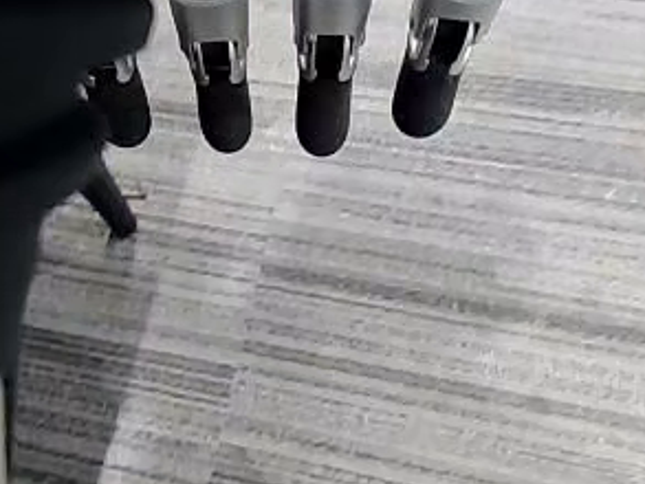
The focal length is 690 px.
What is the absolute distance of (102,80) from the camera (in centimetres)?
14.7

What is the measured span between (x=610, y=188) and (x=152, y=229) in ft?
1.33

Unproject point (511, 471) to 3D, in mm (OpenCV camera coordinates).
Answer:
(147, 180, 542)

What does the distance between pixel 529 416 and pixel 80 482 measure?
1.201 ft

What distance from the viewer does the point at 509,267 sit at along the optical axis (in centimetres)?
60.7

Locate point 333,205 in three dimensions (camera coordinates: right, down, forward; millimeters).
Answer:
(9, -32, 629)

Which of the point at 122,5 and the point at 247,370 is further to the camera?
the point at 247,370

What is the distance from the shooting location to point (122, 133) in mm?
170

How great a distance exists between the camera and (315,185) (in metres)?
0.64

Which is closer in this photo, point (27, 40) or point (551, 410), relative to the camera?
point (27, 40)

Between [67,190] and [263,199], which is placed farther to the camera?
[263,199]

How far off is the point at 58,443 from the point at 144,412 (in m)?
0.07

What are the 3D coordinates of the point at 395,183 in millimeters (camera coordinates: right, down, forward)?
(64, -51, 637)

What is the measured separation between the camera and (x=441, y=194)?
633mm

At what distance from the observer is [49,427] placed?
552 millimetres

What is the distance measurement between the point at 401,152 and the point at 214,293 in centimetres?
21.4

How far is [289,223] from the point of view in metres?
0.62

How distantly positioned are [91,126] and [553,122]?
2.108 ft

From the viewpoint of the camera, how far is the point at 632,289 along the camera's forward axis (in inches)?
23.61

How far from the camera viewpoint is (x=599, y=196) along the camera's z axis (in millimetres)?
632

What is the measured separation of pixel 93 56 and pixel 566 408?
56.2 centimetres
